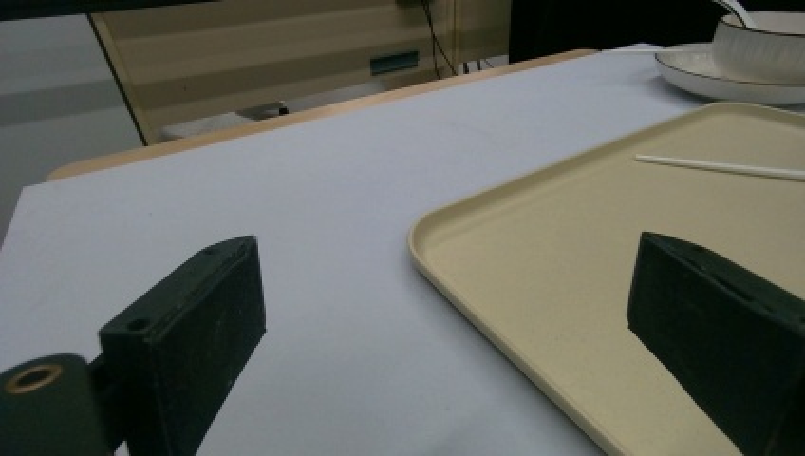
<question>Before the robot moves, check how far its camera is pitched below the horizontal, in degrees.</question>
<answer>35</answer>
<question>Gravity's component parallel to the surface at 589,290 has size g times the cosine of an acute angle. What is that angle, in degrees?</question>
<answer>89</answer>
